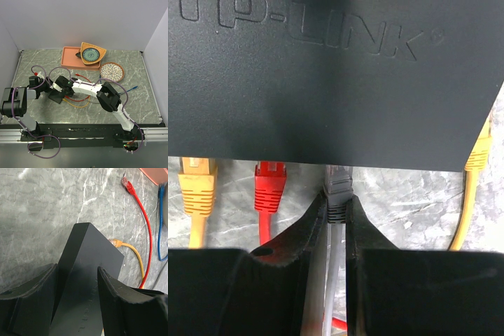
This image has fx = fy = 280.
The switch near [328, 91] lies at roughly 9.3 centimeters from the camera.
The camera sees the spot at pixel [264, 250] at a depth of 7.5 centimeters.
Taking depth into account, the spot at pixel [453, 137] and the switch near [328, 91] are 5.7 centimeters apart.
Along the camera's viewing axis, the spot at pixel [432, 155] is 11.6 centimeters out.
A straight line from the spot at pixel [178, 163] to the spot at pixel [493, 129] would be 16.1 centimeters long.
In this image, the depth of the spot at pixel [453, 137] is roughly 11.2 centimeters.
